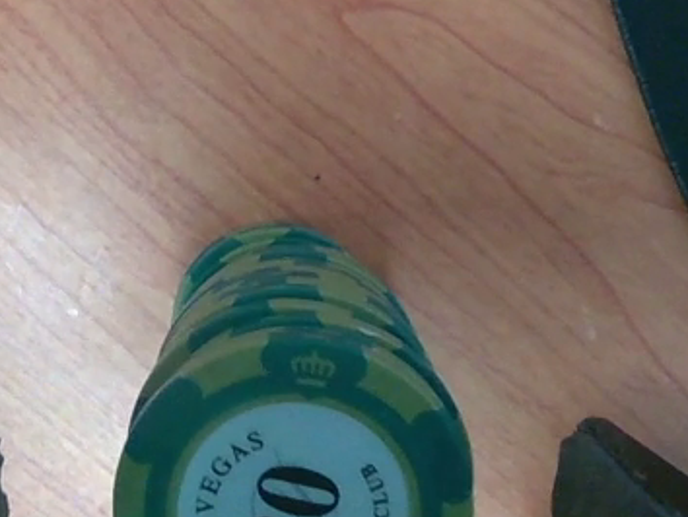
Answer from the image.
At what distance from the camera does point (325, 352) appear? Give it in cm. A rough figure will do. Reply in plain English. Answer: Estimated at 8 cm.
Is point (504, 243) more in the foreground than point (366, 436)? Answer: no
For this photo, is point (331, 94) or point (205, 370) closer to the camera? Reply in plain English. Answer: Point (205, 370) is closer to the camera.
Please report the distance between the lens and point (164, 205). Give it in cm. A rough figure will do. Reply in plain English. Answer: 15 cm or so.
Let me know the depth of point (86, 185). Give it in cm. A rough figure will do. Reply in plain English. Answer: It's about 14 cm away.
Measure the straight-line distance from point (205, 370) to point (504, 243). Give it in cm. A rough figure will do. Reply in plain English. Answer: That's roughly 8 cm.
